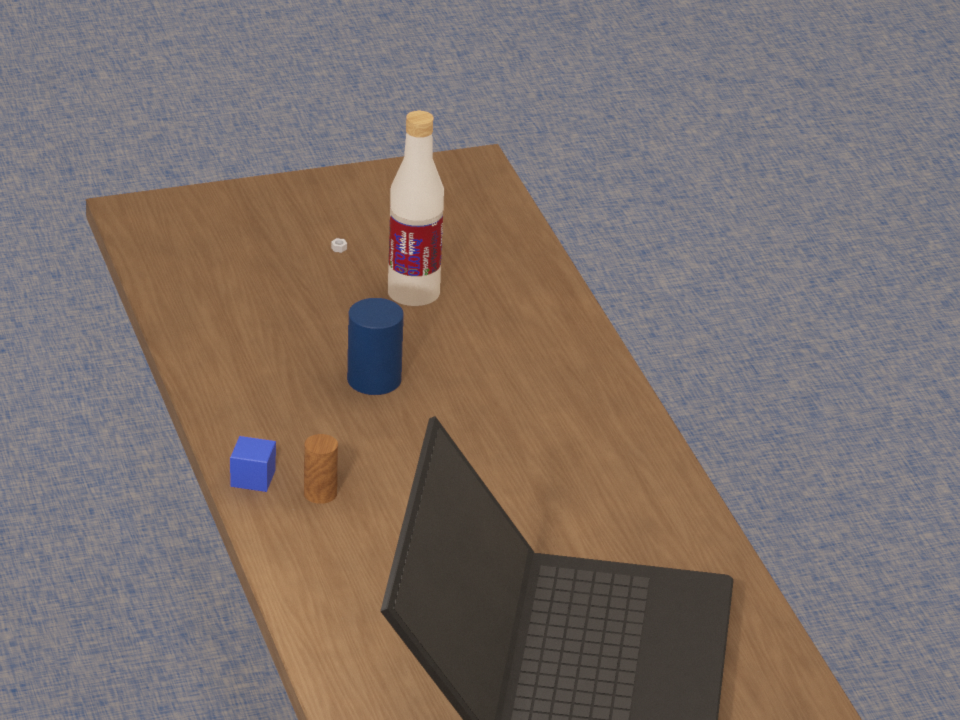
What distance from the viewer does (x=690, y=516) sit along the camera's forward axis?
11.244 feet

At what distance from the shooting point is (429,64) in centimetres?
564.5

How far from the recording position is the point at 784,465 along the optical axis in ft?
15.493

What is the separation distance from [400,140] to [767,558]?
121.8cm

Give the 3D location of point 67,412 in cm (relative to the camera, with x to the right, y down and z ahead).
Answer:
(-60.0, 7.6, 475.8)

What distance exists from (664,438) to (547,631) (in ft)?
1.228

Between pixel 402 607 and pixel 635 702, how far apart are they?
0.888 ft

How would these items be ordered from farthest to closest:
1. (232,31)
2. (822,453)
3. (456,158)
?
1. (232,31)
2. (822,453)
3. (456,158)

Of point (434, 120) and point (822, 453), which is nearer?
point (822, 453)

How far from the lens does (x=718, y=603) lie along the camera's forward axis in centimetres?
329.0

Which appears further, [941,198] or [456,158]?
[941,198]

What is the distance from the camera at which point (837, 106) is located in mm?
5582

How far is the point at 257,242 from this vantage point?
12.566 feet

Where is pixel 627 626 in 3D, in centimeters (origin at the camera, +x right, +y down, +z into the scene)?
(14.7, 26.5, 325.3)

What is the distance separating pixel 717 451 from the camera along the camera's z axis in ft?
15.564

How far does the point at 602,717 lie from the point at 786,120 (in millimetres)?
2544

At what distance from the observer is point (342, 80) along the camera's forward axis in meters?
5.587
